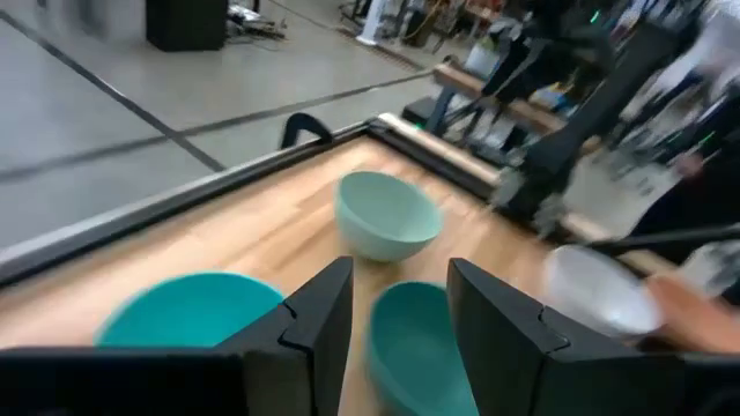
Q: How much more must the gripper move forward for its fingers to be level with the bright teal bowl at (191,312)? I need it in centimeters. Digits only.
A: 16.5
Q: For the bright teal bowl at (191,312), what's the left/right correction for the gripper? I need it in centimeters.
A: left by 16.1
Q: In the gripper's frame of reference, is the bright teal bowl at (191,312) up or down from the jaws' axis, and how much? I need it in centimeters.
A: down by 13.0
